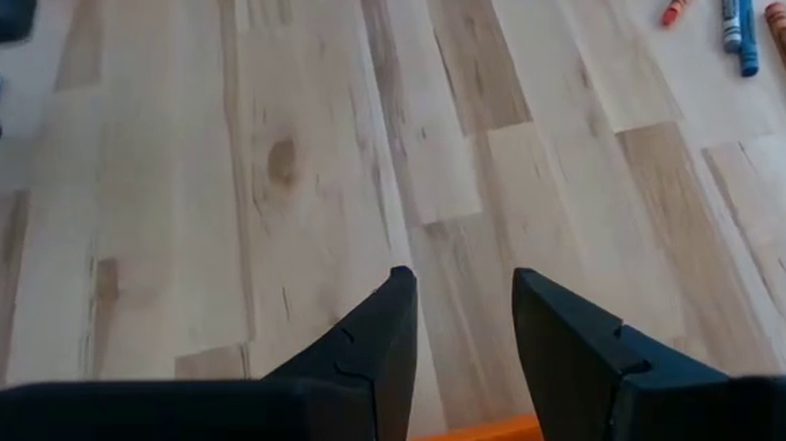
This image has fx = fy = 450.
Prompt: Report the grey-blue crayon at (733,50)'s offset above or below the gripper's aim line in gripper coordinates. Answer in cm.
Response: 5.2 cm up

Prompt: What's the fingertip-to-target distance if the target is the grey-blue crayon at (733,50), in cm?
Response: ~27.4 cm

